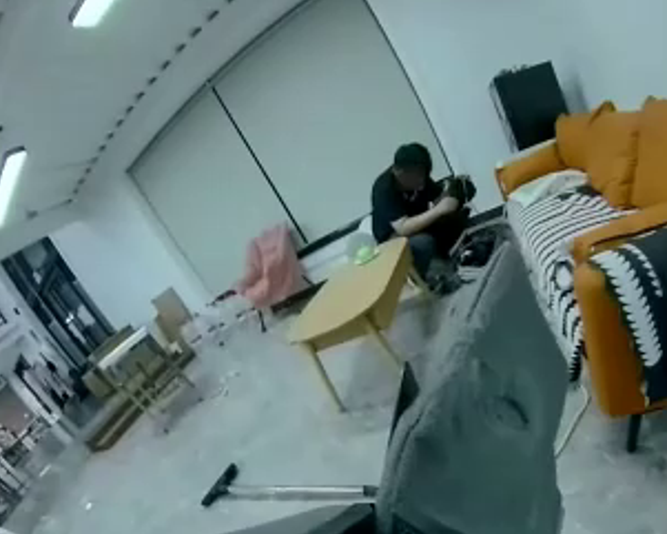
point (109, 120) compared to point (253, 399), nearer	Point (253, 399).
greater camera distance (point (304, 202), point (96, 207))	Point (96, 207).
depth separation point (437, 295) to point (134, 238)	2.50 meters.
